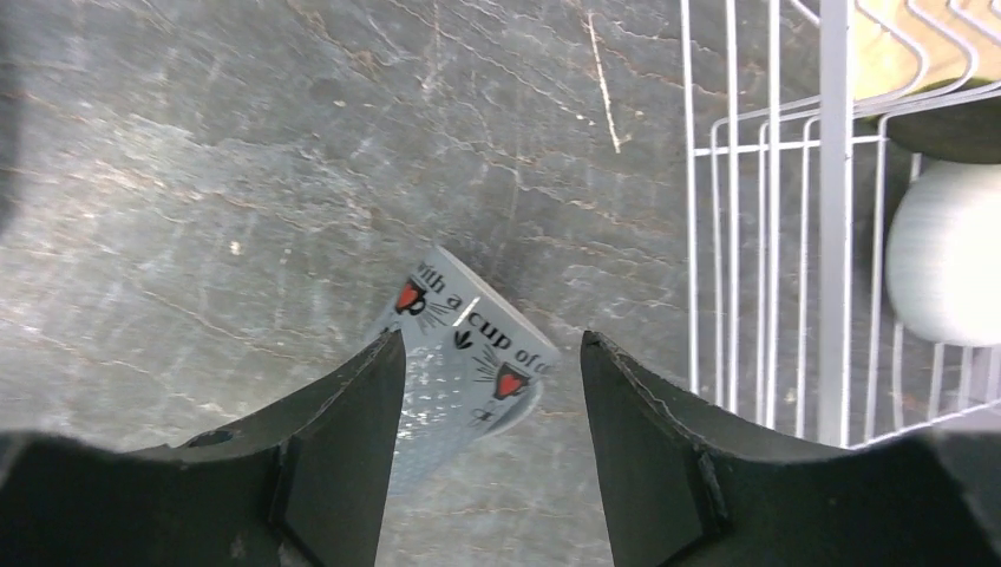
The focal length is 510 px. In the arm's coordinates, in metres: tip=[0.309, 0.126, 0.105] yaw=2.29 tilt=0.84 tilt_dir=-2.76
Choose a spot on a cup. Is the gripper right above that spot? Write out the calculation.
Cup: at (481, 354)
Spot straight below the gripper: (463, 324)
Error right in the image ≈ 0.006 m
Error up in the image ≈ -0.010 m
Image right, in the arm's axes = (cos(yaw), sin(yaw)) = (cos(2.29), sin(2.29)) = (-0.659, 0.752)
Image up, in the arm's axes = (-sin(yaw), cos(yaw)) = (-0.752, -0.659)
Move = error right · image right + error up · image up = 0.006 · (-0.659, 0.752) + (-0.010) · (-0.752, -0.659) = (0.004, 0.011) m
Target = tip + move = (0.309, 0.126) + (0.004, 0.011) = (0.313, 0.137) m
Length of the move = √(0.004² + 0.011²) = 0.012 m
Lined up (within 0.02 m)? 0.012 < 0.02, so yes
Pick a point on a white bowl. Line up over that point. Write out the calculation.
White bowl: at (943, 245)
Spot straight below the gripper: (463, 324)
Error right in the image ≈ 0.274 m
Error up in the image ≈ 0.025 m
Image right, in the arm's axes = (cos(yaw), sin(yaw)) = (cos(2.29), sin(2.29)) = (-0.659, 0.752)
Image up, in the arm's axes = (-sin(yaw), cos(yaw)) = (-0.752, -0.659)
Move = error right · image right + error up · image up = 0.274 · (-0.659, 0.752) + 0.025 · (-0.752, -0.659) = (-0.199, 0.190) m
Target = tip + move = (0.309, 0.126) + (-0.199, 0.190) = (0.110, 0.316) m
Length of the move = √((-0.199)² + 0.190²) = 0.275 m
Lined up before the move (within 0.02 m)? 0.275 ≥ 0.02, so no
